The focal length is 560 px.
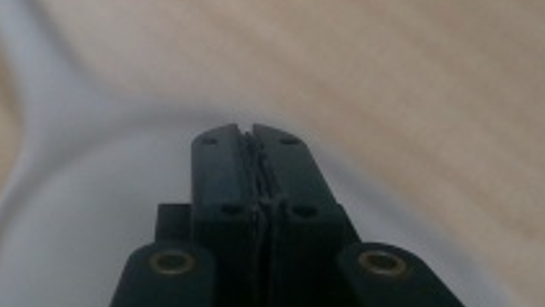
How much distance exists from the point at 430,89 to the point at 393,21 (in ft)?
0.08

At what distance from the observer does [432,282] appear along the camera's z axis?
0.07 metres

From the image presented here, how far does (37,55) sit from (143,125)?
37 millimetres

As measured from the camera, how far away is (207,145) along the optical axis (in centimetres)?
10.4

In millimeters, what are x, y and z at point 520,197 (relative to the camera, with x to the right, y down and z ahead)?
(69, 12, 171)

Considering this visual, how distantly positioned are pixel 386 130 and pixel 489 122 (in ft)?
0.11

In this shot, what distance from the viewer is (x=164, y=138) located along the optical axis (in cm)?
14.8

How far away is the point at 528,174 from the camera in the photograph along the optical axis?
0.573 ft

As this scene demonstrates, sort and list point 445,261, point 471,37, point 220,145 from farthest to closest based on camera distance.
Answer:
point 471,37, point 445,261, point 220,145

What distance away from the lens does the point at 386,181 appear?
161mm

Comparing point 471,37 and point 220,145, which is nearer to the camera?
point 220,145

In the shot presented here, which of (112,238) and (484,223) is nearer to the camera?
(112,238)

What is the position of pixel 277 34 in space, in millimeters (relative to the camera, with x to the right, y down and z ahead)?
(1, -36, 173)

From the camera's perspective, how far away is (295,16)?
177mm

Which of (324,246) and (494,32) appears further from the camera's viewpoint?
(494,32)

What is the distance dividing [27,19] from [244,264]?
0.370ft

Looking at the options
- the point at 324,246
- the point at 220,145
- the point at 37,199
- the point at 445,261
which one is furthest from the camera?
the point at 445,261

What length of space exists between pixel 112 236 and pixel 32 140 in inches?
1.30

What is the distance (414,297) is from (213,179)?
0.04 m

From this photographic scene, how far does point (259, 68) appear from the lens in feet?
0.54

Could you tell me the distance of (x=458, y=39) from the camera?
189mm

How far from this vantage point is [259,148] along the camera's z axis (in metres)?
0.10

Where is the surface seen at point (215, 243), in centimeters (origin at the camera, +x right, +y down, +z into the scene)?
(-0.8, 1.3, 8.0)
